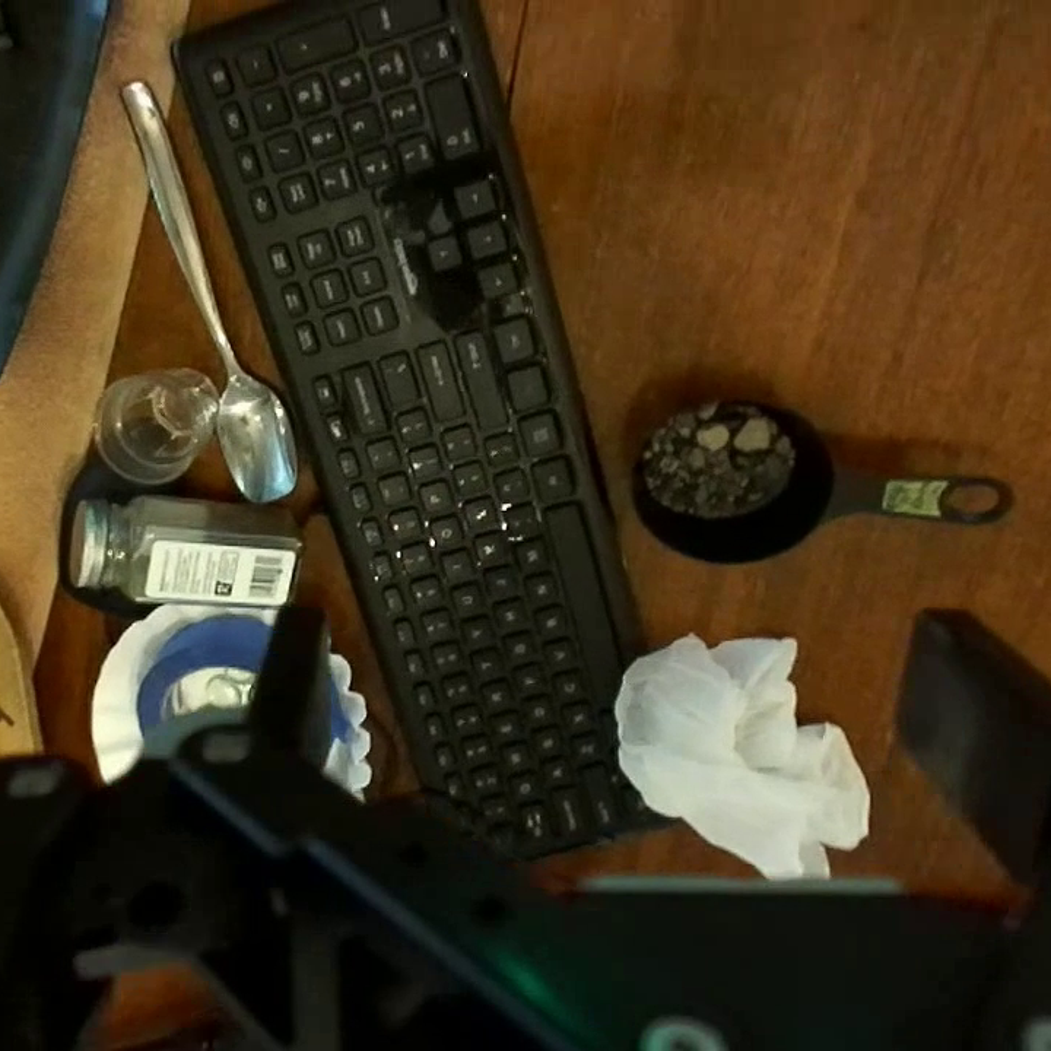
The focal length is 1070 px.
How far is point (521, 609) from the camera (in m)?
0.553
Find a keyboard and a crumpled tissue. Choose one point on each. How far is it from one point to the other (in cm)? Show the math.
Keyboard: pixel (422, 424), depth ≈ 52.7 cm
Crumpled tissue: pixel (746, 751), depth ≈ 55.6 cm
Offset across the image ≈ 23.7 cm
Depth offset = 55.6 - 52.7 = 2.9 cm
Distance = √(offset across the image² + depth offset²) = √(23.7² + 2.9²) = 23.9 cm
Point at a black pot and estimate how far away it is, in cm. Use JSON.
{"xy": [797, 495], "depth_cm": 52.3}
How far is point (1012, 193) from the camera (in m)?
0.479
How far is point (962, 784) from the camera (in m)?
0.143
